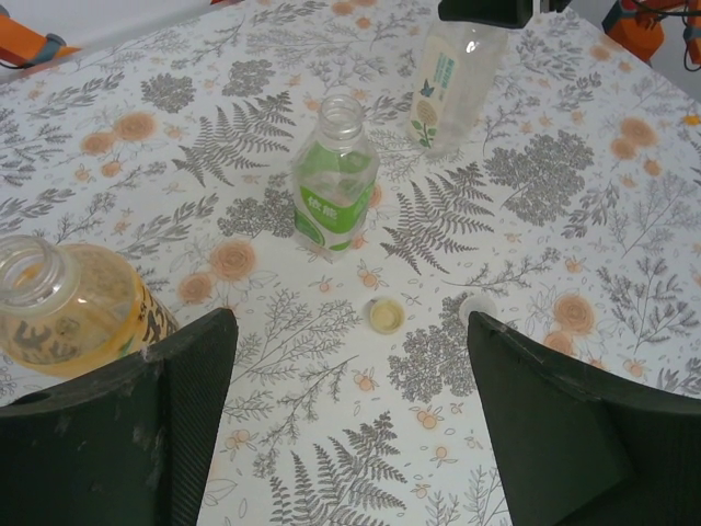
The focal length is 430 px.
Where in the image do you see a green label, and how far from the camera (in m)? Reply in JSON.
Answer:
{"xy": [338, 213], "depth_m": 0.330}

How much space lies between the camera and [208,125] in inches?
18.29

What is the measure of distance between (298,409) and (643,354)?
32.1 cm

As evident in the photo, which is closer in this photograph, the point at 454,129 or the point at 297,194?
the point at 297,194

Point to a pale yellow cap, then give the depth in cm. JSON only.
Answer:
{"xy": [385, 316], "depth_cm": 38.7}

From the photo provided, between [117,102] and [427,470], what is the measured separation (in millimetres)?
482

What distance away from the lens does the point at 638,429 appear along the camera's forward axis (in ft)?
0.218

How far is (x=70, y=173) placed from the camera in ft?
1.383

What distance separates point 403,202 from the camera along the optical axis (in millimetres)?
445

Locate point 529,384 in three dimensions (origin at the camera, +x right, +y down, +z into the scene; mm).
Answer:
(44, 29, 103)

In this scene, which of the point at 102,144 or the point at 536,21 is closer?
the point at 102,144

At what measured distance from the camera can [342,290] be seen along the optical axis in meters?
0.394

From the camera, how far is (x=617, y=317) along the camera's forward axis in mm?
411

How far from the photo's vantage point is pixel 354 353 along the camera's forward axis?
37.1 cm

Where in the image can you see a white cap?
(475,306)

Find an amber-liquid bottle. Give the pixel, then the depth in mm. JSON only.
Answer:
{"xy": [66, 312], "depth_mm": 175}

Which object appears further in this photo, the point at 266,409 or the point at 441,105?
the point at 441,105

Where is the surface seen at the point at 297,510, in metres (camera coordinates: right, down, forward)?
(-0.036, 0.182, 0.315)

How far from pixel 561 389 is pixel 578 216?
0.432 metres

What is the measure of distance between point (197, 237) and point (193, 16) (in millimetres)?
336

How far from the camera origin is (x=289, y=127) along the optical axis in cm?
47.4

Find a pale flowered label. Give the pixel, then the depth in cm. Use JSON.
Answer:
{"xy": [451, 77], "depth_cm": 38.1}
